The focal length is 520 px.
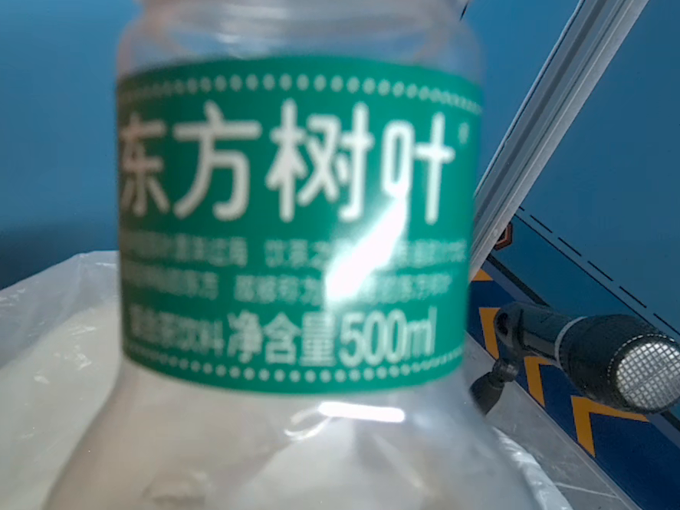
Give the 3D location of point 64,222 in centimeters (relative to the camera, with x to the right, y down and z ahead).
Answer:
(-18.5, -2.0, 33.2)

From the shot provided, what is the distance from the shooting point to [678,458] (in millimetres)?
628

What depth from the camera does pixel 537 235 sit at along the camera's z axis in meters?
0.71

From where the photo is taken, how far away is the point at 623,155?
618 millimetres

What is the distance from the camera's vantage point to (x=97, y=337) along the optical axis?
0.722 ft

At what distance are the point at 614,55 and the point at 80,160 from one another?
1.810 feet

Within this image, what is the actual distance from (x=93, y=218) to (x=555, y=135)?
52.8 centimetres

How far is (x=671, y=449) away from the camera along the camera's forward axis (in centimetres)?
63.2

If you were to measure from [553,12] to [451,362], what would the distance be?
55.8cm

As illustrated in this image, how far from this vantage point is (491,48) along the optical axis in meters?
0.54

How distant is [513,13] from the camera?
52.3 centimetres

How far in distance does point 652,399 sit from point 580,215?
0.44 metres

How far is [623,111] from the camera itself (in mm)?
611

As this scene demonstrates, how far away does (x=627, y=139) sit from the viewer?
0.61 metres

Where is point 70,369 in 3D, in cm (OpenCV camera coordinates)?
(-11.7, 4.6, 20.9)

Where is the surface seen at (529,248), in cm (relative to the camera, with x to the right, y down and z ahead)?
(24.3, -0.2, 71.7)
